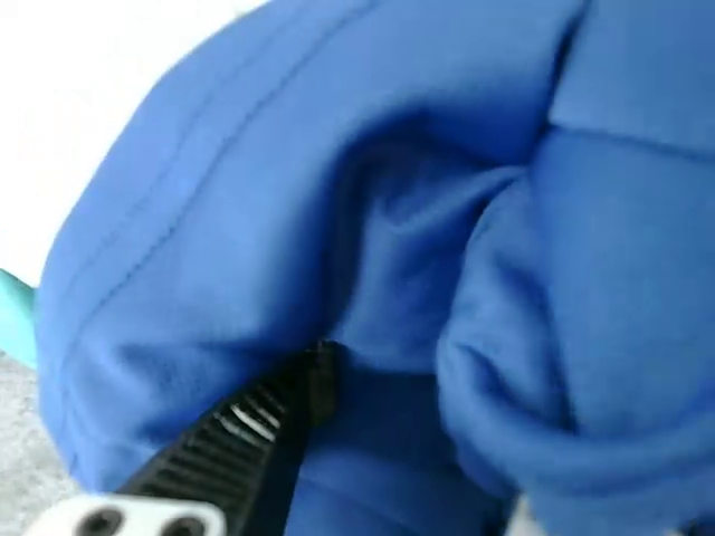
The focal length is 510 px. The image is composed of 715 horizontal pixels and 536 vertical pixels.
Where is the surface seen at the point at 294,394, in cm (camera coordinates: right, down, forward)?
(-1.1, 2.8, 10.7)

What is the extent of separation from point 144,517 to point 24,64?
0.088 meters

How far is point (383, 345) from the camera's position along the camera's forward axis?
0.361 feet

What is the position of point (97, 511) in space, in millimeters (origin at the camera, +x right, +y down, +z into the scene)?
(-35, 35, 72)

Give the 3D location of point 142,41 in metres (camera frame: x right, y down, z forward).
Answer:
(-0.038, -0.042, 0.097)

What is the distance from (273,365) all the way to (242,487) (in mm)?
34

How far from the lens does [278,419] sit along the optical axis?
9.9cm

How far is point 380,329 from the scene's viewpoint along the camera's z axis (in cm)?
10.8

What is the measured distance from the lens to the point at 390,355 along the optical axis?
0.111 m

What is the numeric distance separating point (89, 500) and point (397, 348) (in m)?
0.062

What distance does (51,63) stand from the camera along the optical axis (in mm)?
100

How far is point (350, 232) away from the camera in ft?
0.327

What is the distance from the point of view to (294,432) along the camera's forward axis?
106 millimetres

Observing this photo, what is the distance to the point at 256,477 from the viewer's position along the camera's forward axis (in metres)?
0.085

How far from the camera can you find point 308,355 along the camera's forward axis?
11.6cm
